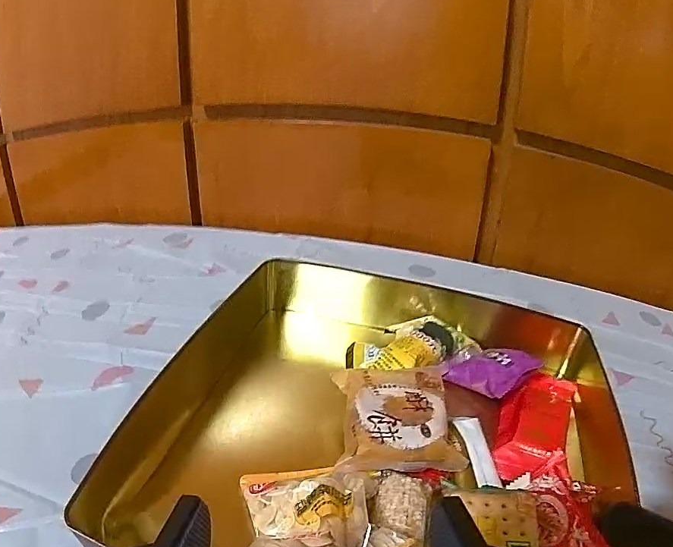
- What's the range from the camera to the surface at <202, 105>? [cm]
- 56.6 cm
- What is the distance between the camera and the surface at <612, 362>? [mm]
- 395 mm
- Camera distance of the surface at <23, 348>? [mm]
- 374 mm
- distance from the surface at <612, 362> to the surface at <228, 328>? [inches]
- 14.1 in
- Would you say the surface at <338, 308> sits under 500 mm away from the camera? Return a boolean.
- true
